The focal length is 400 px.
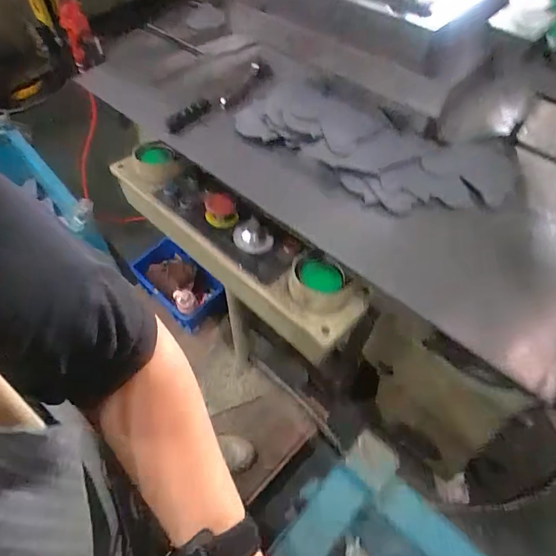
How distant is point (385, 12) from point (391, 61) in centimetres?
7.7

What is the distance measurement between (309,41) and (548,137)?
450 millimetres

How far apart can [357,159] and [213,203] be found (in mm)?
274

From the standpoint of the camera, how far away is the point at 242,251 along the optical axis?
683mm

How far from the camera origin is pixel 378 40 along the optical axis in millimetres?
665

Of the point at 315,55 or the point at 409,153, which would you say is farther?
the point at 315,55

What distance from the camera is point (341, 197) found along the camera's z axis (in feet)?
2.201

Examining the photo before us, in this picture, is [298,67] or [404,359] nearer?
[298,67]

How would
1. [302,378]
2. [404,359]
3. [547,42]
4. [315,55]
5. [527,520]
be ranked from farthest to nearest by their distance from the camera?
[527,520] > [302,378] > [404,359] > [315,55] > [547,42]

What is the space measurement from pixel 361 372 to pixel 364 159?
77.4 centimetres

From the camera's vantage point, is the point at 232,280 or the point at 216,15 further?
the point at 216,15

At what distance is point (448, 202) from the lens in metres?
0.620

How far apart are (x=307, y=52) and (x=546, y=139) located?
0.452m

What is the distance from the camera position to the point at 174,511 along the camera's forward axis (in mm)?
284

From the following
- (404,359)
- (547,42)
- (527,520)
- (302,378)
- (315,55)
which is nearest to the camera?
(547,42)

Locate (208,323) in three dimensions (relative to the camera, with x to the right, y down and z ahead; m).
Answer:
(-0.248, 0.156, 1.402)

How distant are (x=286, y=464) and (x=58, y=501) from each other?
1.132 metres

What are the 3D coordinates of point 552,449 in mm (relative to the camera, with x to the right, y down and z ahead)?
(758, 473, 1239)

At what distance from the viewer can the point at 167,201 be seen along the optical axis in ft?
2.432

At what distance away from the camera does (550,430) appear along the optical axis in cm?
123.6

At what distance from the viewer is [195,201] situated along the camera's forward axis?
747 millimetres

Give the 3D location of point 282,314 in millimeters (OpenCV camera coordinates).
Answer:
(5, 55, 633)

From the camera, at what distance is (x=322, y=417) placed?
1277 millimetres
